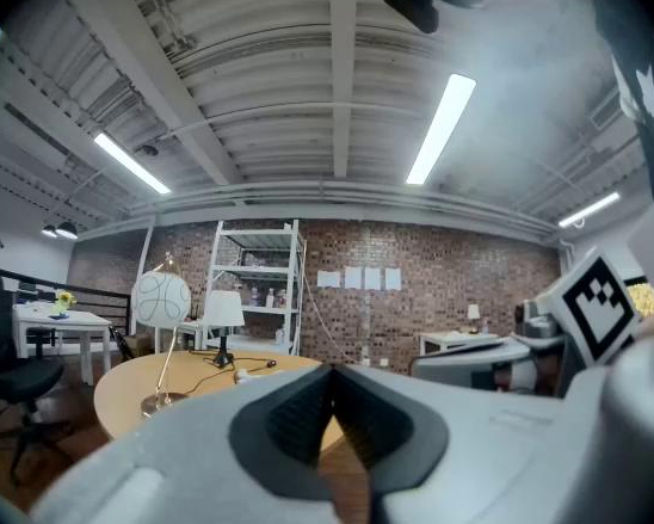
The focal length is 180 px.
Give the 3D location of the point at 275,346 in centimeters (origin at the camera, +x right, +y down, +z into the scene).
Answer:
(-50.3, 81.7, 157.3)

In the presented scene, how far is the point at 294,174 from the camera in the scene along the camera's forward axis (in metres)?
2.37

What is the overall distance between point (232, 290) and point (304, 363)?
5.813ft

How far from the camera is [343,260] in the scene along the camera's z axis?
2281mm

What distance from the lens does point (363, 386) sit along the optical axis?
2.89 inches

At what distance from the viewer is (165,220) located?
2484 mm

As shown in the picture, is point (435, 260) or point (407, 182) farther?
point (435, 260)

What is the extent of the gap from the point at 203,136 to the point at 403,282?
2.83 m

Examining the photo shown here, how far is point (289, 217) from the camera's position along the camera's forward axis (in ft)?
7.99

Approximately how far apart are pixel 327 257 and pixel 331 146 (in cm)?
133.4

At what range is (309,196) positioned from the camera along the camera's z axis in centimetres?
223.0

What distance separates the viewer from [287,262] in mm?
2282

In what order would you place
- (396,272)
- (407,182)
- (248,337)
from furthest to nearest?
(396,272) → (248,337) → (407,182)

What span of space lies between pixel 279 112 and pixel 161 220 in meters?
2.76

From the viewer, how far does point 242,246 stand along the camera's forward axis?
7.417ft

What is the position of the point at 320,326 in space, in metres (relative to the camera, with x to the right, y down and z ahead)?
(-0.078, 0.782, 2.078)

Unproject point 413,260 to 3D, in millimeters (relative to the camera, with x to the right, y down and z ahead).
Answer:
(1159, -27, 2274)

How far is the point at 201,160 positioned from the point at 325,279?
2.00 metres

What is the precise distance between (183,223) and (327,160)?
97.05 inches

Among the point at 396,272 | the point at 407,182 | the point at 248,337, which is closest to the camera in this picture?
the point at 407,182

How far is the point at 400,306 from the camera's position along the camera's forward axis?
2132 millimetres

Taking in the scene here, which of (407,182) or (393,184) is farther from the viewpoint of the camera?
(393,184)
